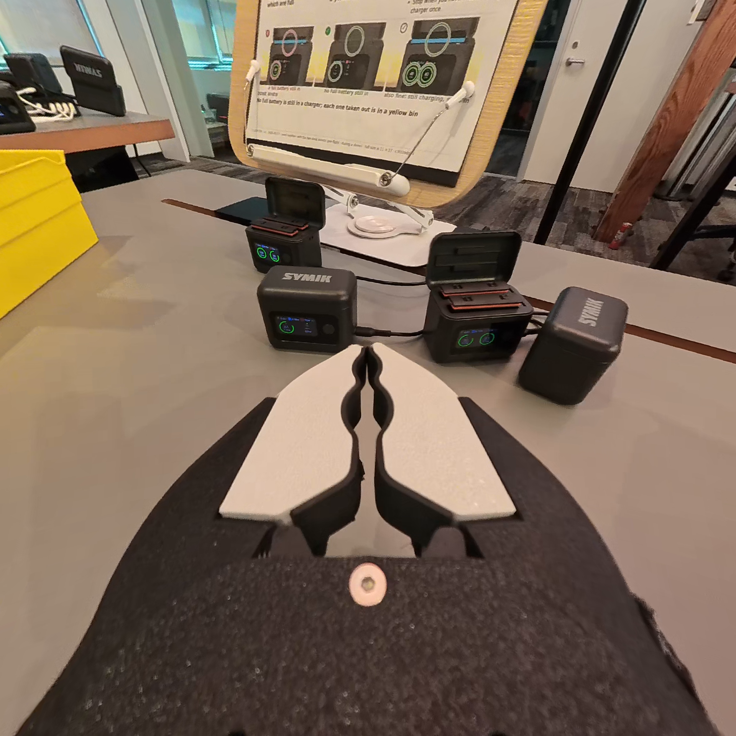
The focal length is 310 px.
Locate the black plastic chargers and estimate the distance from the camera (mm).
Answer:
(306,310), 242 mm

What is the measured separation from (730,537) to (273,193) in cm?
46.8

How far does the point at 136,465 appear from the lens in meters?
0.195

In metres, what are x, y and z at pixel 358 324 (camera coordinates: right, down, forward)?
(-0.009, -0.043, 0.305)

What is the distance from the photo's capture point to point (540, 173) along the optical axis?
3.183m

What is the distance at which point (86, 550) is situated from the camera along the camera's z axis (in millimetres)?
161

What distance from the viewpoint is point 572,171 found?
3.828ft

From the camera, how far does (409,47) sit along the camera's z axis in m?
0.268

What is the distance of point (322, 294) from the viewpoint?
0.234m

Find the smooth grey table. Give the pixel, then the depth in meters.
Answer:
(120, 398), 0.233 meters

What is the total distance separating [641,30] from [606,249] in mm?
1844

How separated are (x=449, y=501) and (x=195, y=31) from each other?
17.612 ft

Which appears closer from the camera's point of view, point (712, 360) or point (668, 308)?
point (712, 360)

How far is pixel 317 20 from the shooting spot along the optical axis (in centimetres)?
30.6

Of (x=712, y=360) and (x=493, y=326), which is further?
(x=712, y=360)

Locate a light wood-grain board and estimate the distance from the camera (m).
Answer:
(505,99), 0.243 m

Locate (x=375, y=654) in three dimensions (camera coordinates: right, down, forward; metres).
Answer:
(0.001, 0.039, 0.042)

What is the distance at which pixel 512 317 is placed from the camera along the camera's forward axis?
0.773ft

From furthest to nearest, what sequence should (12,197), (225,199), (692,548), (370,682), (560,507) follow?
(225,199) > (12,197) > (692,548) > (560,507) > (370,682)

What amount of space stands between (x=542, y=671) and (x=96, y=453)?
0.838 ft
